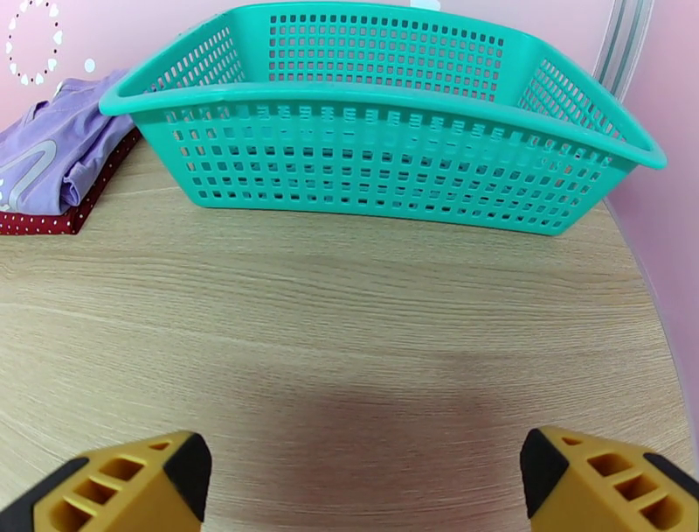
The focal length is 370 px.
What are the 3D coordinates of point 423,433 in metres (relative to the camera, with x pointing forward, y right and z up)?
(0.159, 0.030, -0.073)

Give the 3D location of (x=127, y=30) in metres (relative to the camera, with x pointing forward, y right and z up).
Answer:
(0.301, -0.295, 0.312)

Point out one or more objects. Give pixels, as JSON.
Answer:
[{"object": "T-shirt", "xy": [54, 158]}, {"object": "red cloth", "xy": [43, 222]}]

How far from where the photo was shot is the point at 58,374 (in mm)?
153

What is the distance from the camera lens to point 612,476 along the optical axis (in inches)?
2.18

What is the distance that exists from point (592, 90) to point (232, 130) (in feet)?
0.831

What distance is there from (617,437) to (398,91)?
21.5cm

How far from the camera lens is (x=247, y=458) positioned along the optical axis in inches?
5.72

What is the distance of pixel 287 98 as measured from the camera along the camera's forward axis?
13.7 centimetres

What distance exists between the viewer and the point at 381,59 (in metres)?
0.329

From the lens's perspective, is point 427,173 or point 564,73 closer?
point 427,173

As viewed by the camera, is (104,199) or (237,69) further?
(237,69)

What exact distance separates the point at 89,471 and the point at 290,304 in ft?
0.482

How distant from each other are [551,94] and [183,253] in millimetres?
331

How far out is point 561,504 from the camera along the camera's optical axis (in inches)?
2.51

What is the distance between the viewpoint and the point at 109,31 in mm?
295

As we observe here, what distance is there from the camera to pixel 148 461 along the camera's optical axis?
0.222ft

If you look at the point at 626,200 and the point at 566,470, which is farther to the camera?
the point at 626,200
